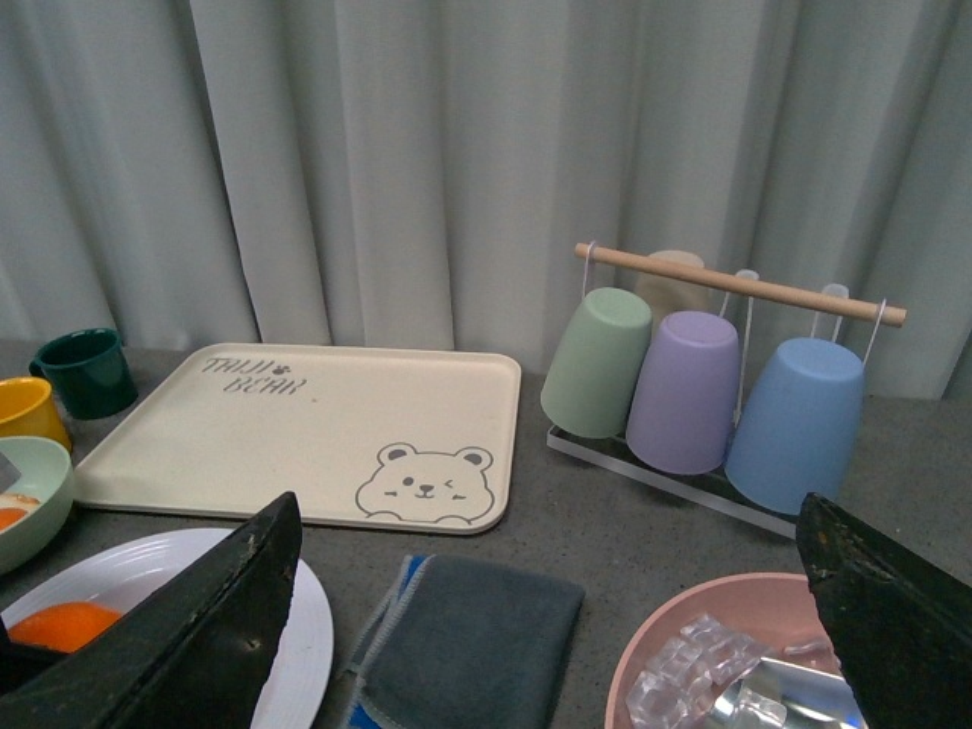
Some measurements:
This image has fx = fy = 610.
Operator: Tell me how far the end effector's fingertips are from the pink bowl at pixel 747,596. [cm] Reply in plain English.
Robot: From the end effector fingertips to the pink bowl at pixel 747,596 it is 26.0 cm.
